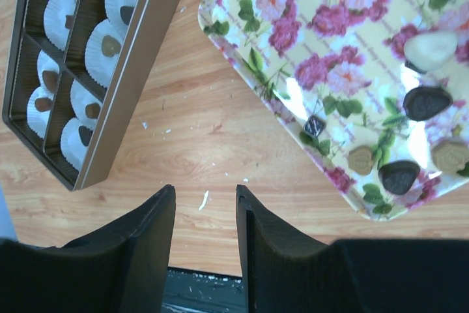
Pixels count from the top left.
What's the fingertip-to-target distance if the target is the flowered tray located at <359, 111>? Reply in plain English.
The straight-line distance between the gripper tips and the flowered tray located at <359, 111> is 19.5 centimeters.
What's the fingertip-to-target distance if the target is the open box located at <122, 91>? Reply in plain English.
The straight-line distance between the gripper tips and the open box located at <122, 91> is 25.5 centimeters.
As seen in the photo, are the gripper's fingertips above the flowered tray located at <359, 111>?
No.
